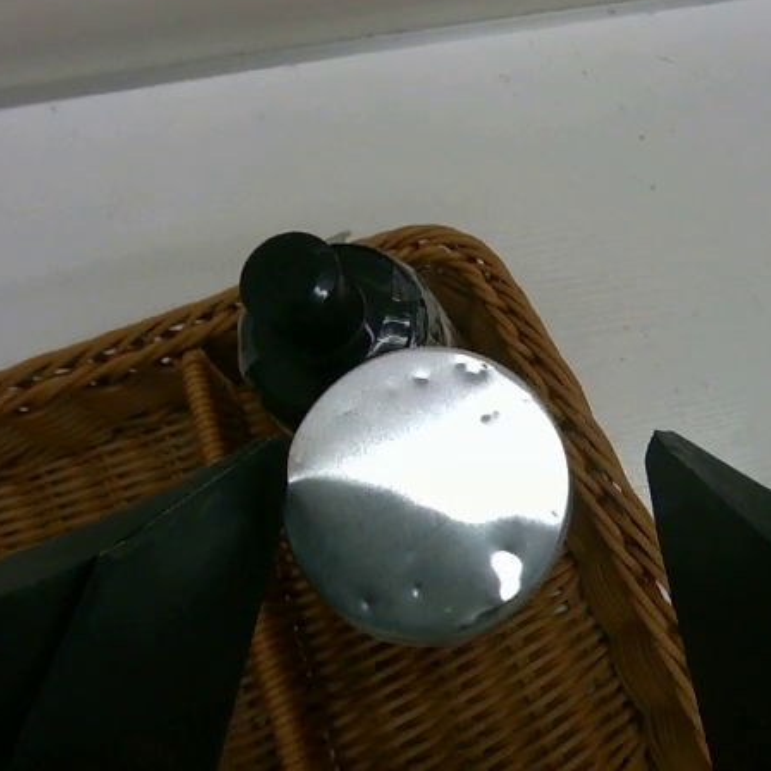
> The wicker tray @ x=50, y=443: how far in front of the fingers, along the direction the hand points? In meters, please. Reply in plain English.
Only counting the approach direction, the wicker tray @ x=50, y=443 is forward of the fingertip plane by 0.072 m.
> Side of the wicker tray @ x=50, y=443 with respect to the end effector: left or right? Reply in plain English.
In this image, the wicker tray @ x=50, y=443 sits on the gripper's left.
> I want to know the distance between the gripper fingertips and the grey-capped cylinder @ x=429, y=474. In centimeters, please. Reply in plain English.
The separation between the fingertips and the grey-capped cylinder @ x=429, y=474 measures 1.9 cm.
